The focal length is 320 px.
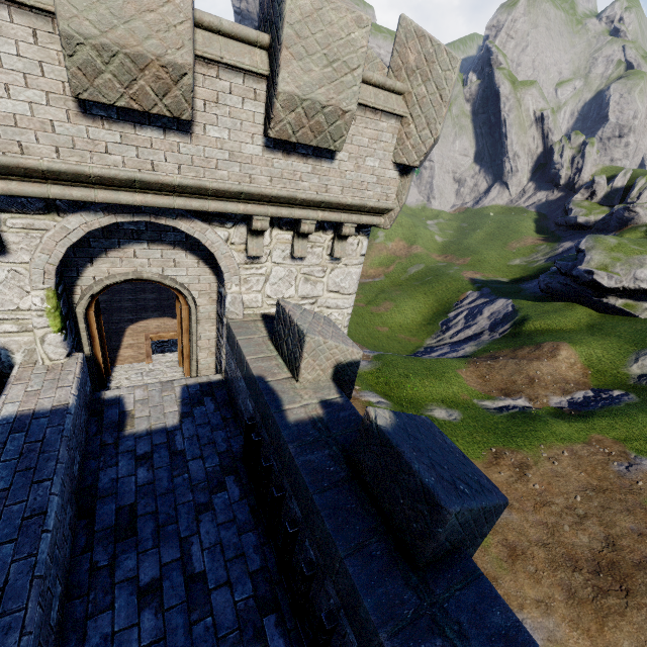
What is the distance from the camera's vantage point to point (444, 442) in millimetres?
4047

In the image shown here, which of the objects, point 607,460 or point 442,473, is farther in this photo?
point 607,460

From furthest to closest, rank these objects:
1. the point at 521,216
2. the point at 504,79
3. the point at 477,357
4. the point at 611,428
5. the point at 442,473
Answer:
the point at 504,79
the point at 521,216
the point at 477,357
the point at 611,428
the point at 442,473

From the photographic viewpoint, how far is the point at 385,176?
264 inches

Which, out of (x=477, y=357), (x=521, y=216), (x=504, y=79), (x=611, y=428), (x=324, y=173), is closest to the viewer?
(x=324, y=173)

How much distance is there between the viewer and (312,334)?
513 centimetres

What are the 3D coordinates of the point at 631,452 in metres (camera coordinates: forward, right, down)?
(19.91, 18.94, 7.93)

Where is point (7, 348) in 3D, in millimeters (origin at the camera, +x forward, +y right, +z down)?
(5562, -5432, 426)

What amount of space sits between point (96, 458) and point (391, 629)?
5217 mm

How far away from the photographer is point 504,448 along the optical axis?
20844 millimetres

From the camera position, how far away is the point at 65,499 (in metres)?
4.19

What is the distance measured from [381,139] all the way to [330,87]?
168 cm

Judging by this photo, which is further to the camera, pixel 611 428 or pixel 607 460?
pixel 611 428

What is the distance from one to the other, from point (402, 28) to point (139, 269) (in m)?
6.64

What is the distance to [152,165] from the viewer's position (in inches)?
191

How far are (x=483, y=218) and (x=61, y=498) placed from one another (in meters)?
84.7

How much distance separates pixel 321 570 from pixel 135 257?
619 cm

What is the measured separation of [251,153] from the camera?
5.36 m

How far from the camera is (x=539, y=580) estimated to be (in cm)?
1462

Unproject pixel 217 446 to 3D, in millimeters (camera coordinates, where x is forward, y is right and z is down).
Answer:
(6113, -1996, 2321)

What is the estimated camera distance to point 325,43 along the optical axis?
15.2 ft

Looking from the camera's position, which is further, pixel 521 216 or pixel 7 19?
pixel 521 216

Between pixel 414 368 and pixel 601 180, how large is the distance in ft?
201
